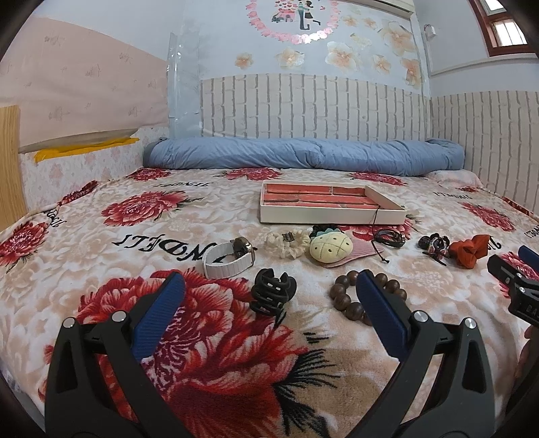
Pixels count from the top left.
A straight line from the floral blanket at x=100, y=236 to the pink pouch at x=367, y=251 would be 20.1 inches long.
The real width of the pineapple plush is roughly 2.4 inches.
